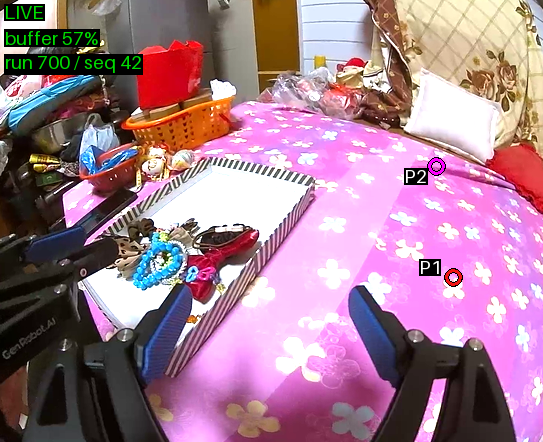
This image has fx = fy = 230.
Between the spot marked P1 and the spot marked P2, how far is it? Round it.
12 inches.
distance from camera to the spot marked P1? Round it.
9 inches.
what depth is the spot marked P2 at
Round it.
17 inches.
